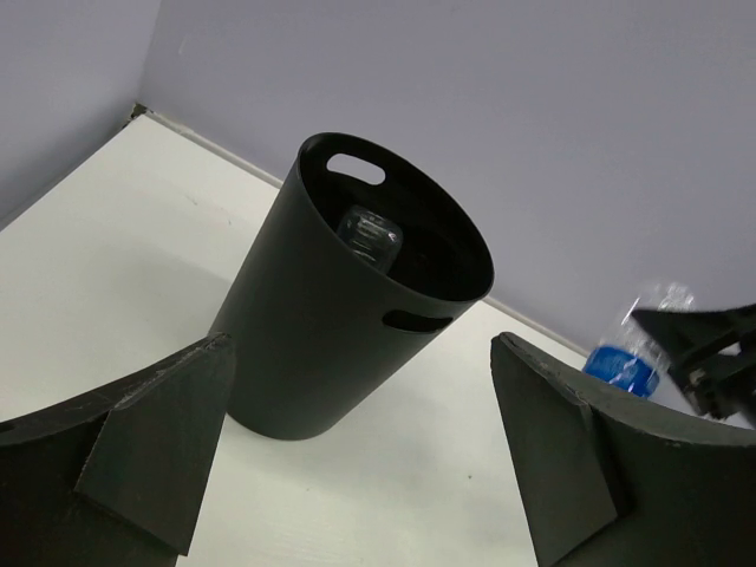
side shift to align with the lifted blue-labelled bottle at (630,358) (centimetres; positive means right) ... 22.9
